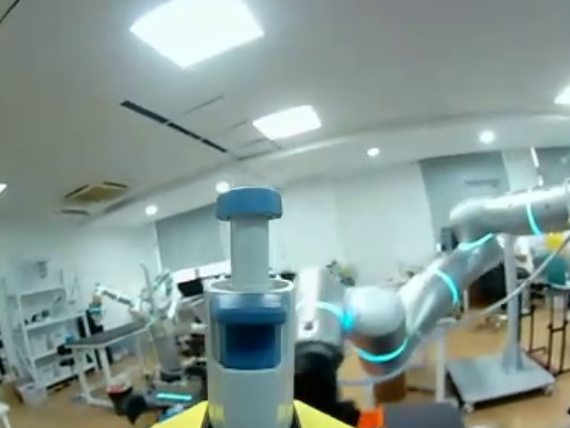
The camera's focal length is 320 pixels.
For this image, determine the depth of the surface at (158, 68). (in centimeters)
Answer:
198.9
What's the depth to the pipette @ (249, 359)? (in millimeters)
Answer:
75
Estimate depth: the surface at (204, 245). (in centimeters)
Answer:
588.1
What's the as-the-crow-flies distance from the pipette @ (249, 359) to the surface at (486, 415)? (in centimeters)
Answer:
240.6
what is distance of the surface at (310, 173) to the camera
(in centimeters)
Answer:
537.6
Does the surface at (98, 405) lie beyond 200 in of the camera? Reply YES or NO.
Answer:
NO
